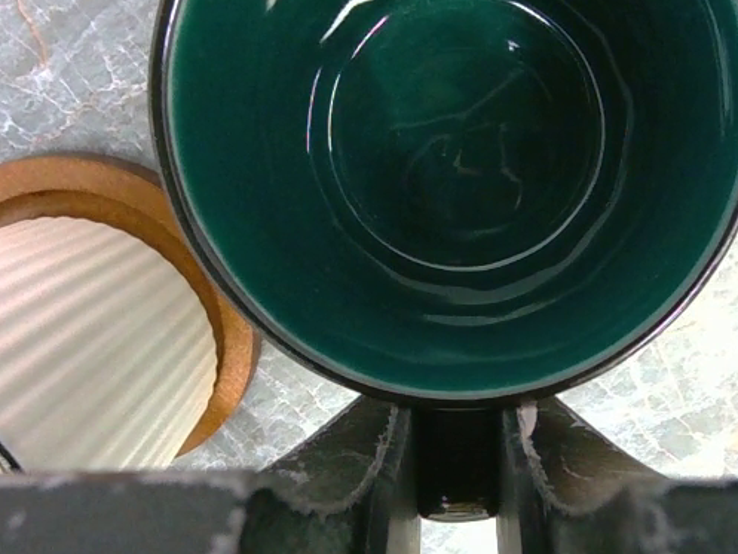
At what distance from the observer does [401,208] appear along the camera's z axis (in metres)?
0.13

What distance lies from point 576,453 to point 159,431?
5.05 inches

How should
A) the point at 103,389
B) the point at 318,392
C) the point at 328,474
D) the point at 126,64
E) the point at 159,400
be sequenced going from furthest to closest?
the point at 318,392 → the point at 126,64 → the point at 159,400 → the point at 103,389 → the point at 328,474

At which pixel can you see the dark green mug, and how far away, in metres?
[458,138], 0.129 metres

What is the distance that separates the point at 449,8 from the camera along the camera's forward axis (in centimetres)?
12.2

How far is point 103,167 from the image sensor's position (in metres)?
0.21

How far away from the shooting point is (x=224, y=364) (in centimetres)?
22.1

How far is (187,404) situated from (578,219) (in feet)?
0.43

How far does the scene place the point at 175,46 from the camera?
92 mm

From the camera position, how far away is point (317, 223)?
122 millimetres

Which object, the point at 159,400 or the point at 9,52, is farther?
the point at 9,52

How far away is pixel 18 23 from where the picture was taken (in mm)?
206

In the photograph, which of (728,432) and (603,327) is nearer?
(603,327)

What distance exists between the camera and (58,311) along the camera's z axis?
0.528 ft

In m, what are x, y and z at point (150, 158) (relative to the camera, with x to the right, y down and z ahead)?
(-0.067, -0.037, 0.214)

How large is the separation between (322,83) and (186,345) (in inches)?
4.01

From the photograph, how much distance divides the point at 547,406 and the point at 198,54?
75mm

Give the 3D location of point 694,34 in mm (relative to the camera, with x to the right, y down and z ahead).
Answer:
(50, -37, 91)
